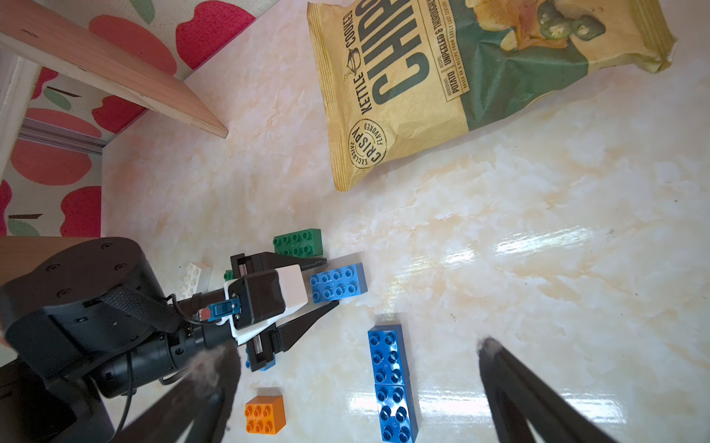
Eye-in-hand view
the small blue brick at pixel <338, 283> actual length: 63 millimetres
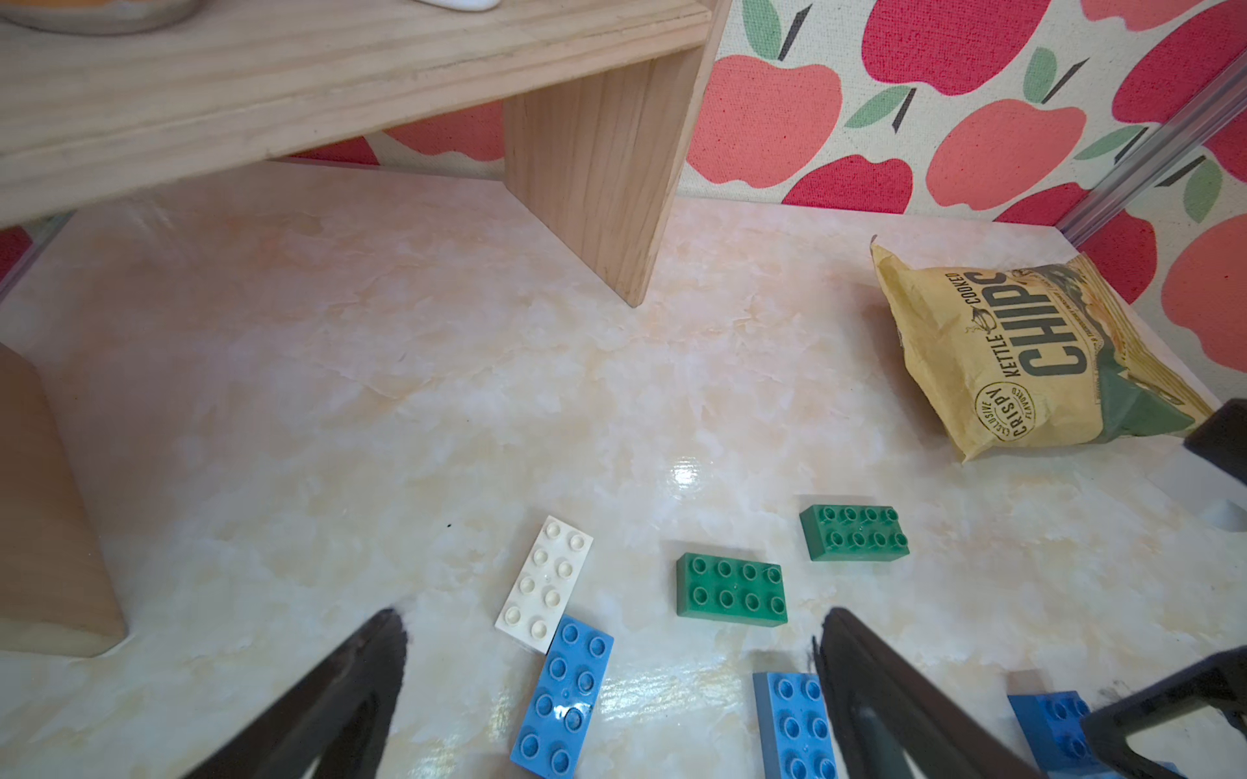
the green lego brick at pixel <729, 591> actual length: 65 millimetres
